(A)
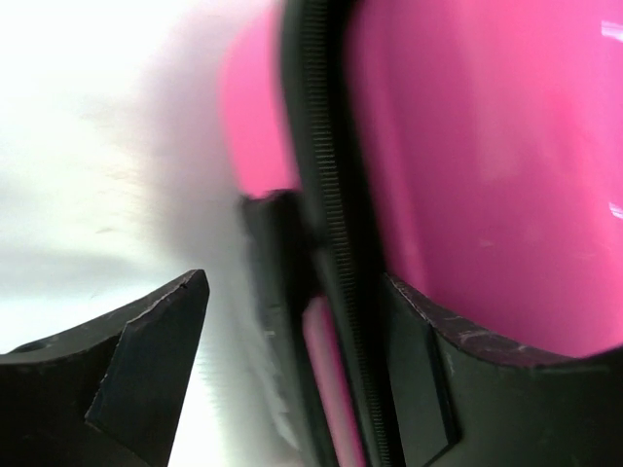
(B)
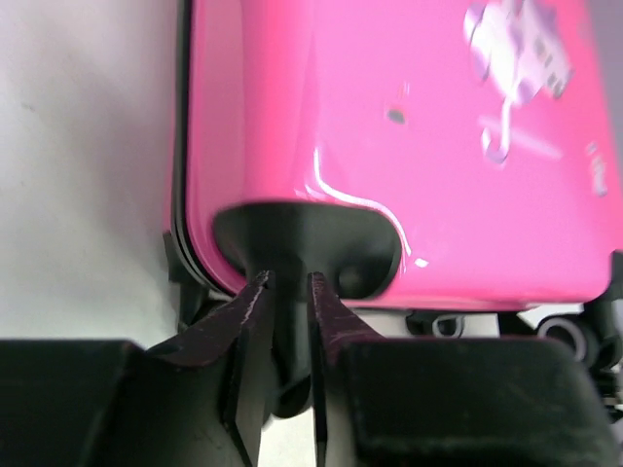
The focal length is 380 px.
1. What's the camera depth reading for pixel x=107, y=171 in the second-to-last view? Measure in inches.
7.6
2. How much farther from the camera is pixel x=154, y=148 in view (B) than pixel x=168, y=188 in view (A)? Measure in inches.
5.6
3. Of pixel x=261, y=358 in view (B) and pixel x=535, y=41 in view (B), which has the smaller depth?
pixel x=261, y=358 in view (B)
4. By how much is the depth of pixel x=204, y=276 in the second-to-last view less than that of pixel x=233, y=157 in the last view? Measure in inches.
1.7
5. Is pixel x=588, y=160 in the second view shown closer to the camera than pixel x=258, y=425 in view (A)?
nope
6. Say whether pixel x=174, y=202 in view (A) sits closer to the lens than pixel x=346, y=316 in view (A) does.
nope
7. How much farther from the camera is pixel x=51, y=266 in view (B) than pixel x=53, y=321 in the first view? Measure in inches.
4.6
